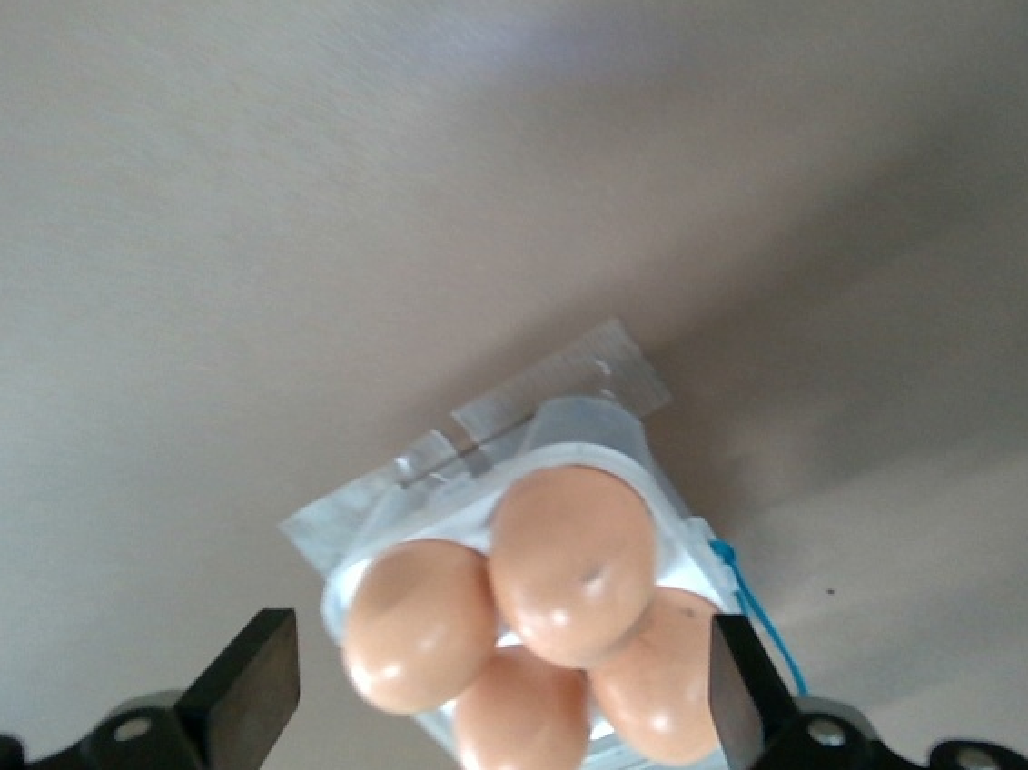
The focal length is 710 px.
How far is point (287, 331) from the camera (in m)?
0.202
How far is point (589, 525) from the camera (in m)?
0.161
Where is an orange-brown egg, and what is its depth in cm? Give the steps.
Pixel: (420, 620)
Endpoints: (420, 542), (420, 710)
Span in the image = 710 - 542 = 168 px
Physical span ≈ 4.1 cm
Depth = focal length * physical span / span in the image = 710 * 4.1 / 168 = 17.3 cm
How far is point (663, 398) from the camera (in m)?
0.201
